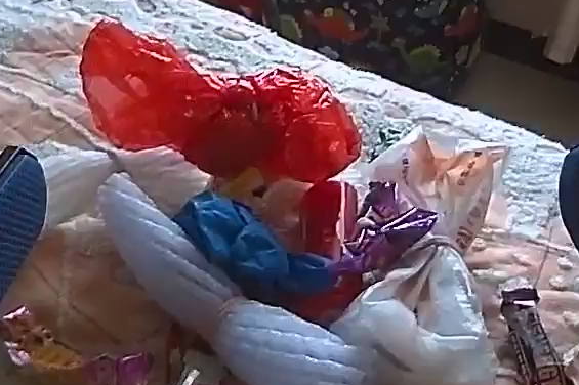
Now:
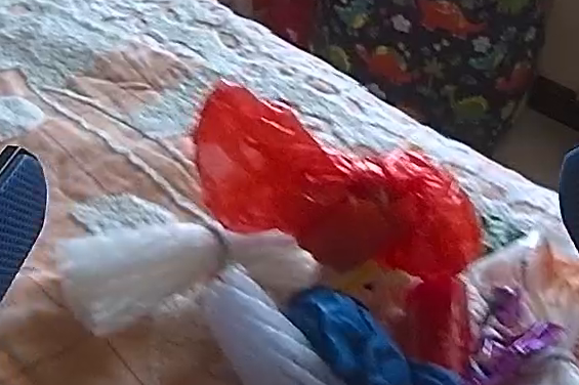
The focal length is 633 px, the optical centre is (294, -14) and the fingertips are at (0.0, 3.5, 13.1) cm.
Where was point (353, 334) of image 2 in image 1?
[224, 225]
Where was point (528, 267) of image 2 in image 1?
[409, 165]
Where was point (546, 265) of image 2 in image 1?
[426, 162]
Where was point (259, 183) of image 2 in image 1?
[144, 107]
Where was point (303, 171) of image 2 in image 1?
[182, 92]
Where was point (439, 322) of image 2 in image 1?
[325, 221]
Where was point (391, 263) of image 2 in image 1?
[275, 170]
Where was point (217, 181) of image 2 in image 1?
[107, 108]
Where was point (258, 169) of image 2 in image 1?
[142, 95]
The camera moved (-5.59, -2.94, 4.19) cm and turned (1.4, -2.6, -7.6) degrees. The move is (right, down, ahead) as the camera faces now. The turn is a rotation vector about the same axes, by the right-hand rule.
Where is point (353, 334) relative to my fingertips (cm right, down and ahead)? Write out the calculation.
Same point in image 1: (224, 225)
Lens distortion: too large to triangulate
Depth ≈ 22.2 cm
Right of the camera ≈ 2.3 cm
Down from the camera ≈ 13.8 cm
From the fingertips = (right, down, depth) − fingertips = (2.3, 13.8, 22.2) − (0.0, 3.5, 13.1) = (2.3, 10.3, 9.1) cm
Is that point where the fingertips would close? no
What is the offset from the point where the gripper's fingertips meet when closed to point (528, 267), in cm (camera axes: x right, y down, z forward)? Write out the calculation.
Same point in image 1: (409, 165)
Lens distortion: too large to triangulate
Depth ≈ 28.0 cm
Right of the camera ≈ 11.8 cm
Down from the camera ≈ 14.2 cm
From the fingertips = (right, down, depth) − fingertips = (11.8, 14.2, 28.0) − (0.0, 3.5, 13.1) = (11.8, 10.7, 14.9) cm
Is that point where the fingertips would close? no
